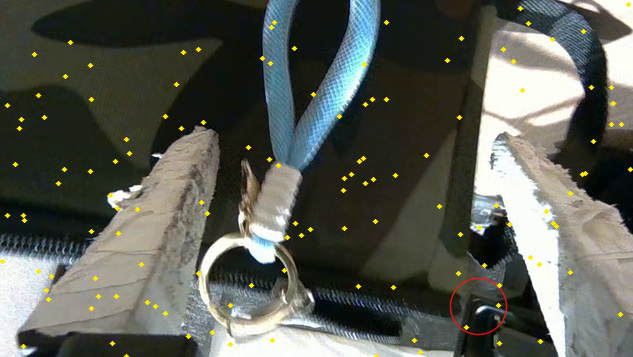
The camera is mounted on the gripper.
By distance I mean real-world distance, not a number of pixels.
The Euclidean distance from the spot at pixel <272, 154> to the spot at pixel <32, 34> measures 3.2 inches.
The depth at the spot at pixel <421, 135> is 5.8 inches.
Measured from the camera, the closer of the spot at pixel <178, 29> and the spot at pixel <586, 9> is the spot at pixel <178, 29>.
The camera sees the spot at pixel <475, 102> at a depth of 6.2 inches.
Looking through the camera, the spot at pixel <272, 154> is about 5.4 inches away.
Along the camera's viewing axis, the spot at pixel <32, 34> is 4.8 inches out.
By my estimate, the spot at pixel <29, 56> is 4.7 inches from the camera.
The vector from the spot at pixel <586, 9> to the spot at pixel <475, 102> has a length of 4.6 inches.
